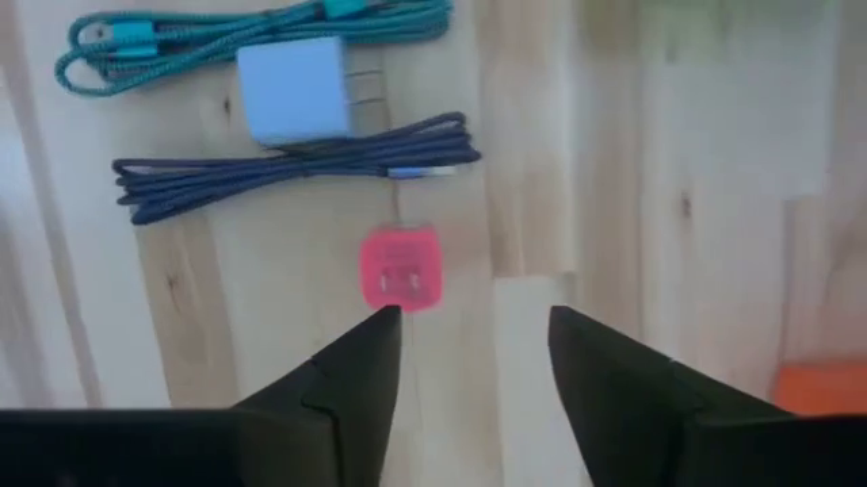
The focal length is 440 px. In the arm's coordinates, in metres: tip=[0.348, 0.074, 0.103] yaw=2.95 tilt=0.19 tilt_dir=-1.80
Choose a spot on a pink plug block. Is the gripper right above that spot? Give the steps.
Pink plug block: pixel (400, 265)
Where the gripper would land: (454, 243)
Gap right in the image ≈ -0.024 m
Gap up in the image ≈ -0.003 m
Image right, in the arm's axes = (cos(yaw), sin(yaw)) = (cos(2.95), sin(2.95)) = (-0.982, 0.190)
Image up, in the arm's axes = (-sin(yaw), cos(yaw)) = (-0.190, -0.982)
Move = gap right * image right + gap up * image up = -0.024 * (-0.982, 0.190) + (-0.003) * (-0.190, -0.982) = (0.024, -0.002) m
Target = tip + move = (0.348, 0.074) + (0.024, -0.002) = (0.372, 0.072) m
Distance to move = sqrt(0.024^2 + (-0.002)^2) = 0.024 m
Lined up (within 0.02 m)? 0.024 >= 0.02, so no
